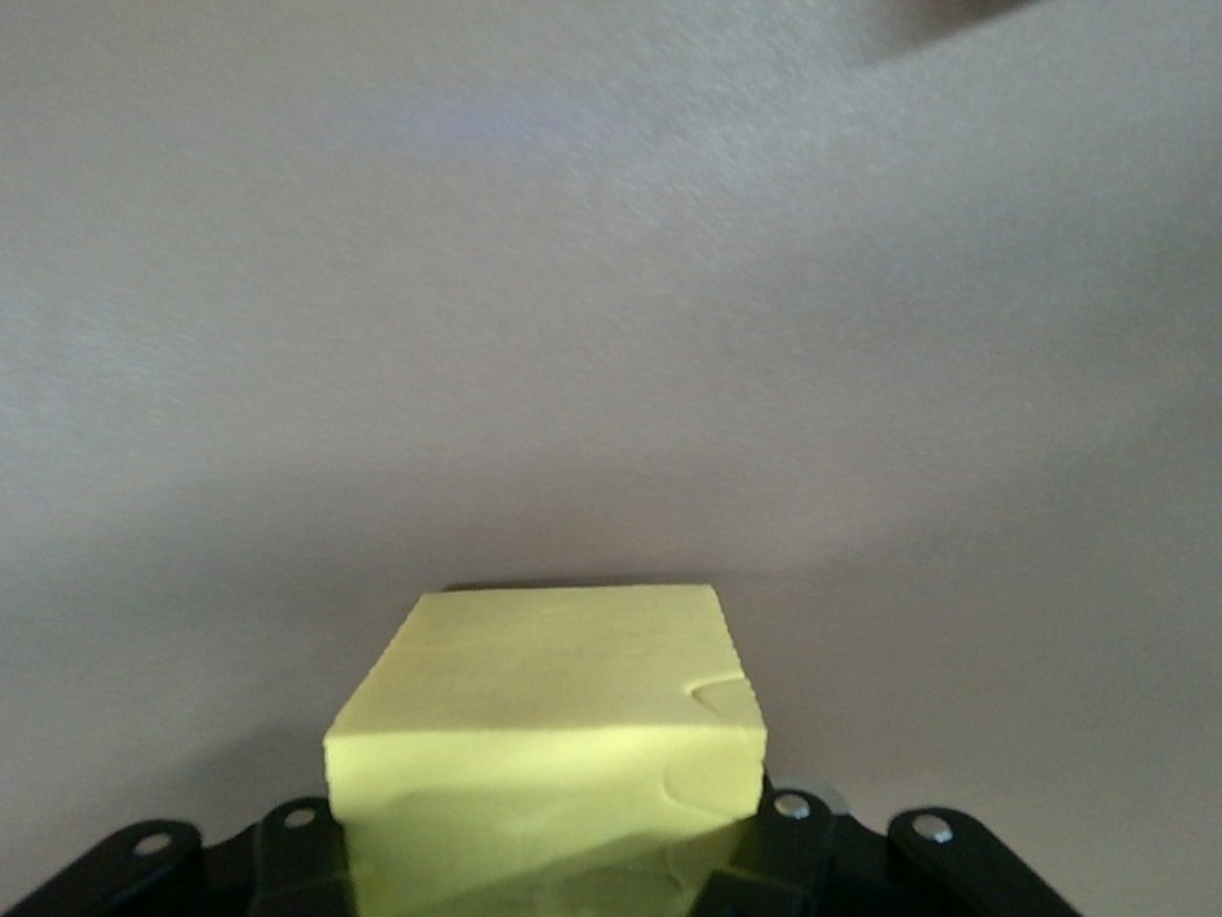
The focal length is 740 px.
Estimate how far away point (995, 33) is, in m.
0.153
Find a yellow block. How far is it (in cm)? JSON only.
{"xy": [545, 753], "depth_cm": 10.5}
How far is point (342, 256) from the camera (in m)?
0.152
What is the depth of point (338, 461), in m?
0.159
